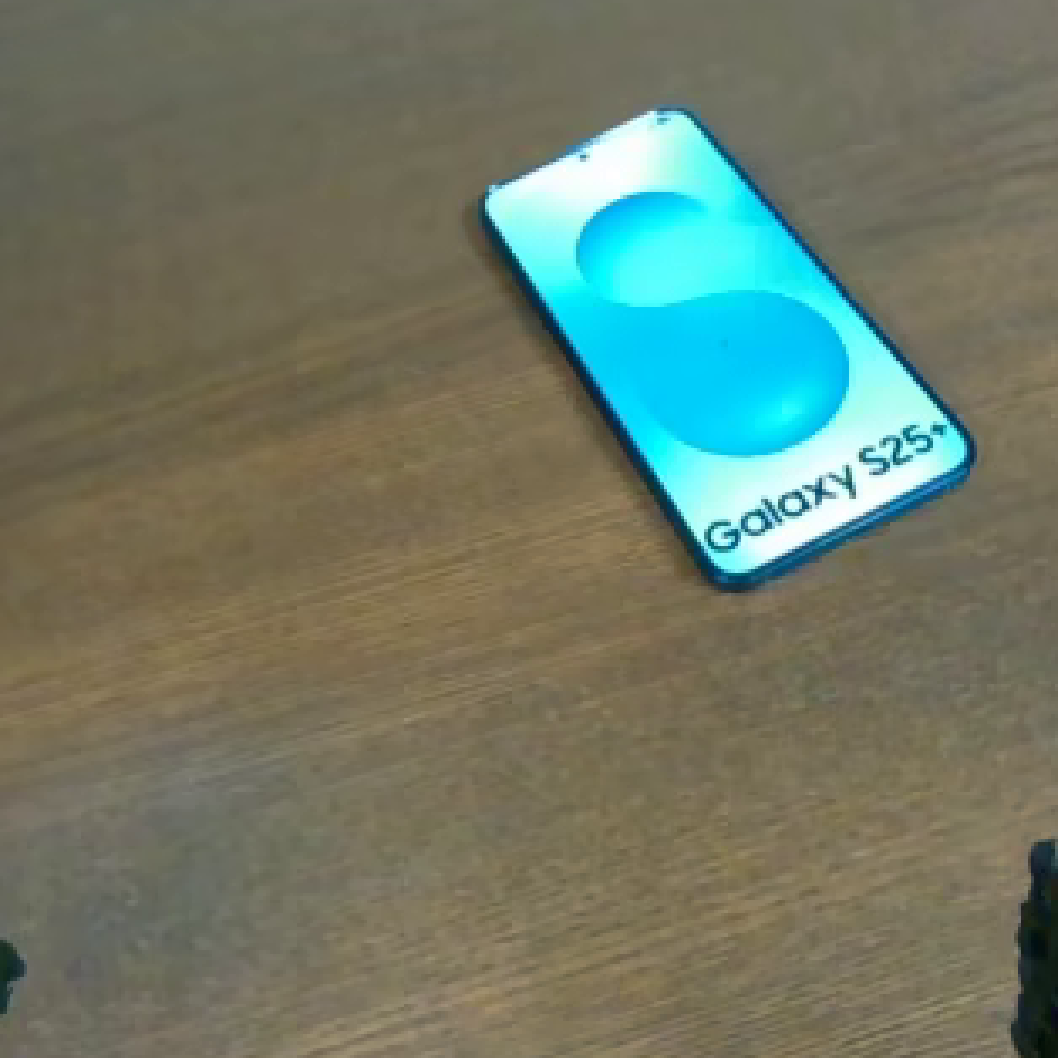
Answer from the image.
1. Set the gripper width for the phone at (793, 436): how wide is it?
2.9 inches
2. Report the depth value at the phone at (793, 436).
11.1 inches
